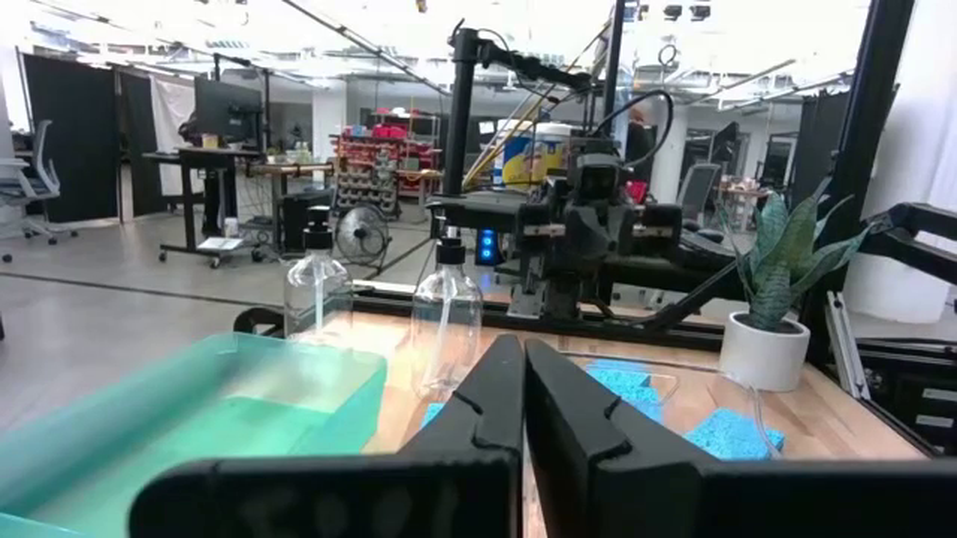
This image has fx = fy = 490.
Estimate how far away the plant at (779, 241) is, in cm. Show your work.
Physical size ~ 10.2 cm
Endpoints: (757, 219), (817, 280)
Size in the image = sqrt((817 - 757)**2 + (280 - 219)**2) = 86 px
Distance = focal length * physical size / size in the image = 490 * 10.2 / 86 = 58.1 cm
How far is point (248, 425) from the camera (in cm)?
46.1
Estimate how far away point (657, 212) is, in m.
0.570
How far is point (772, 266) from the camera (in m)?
0.605
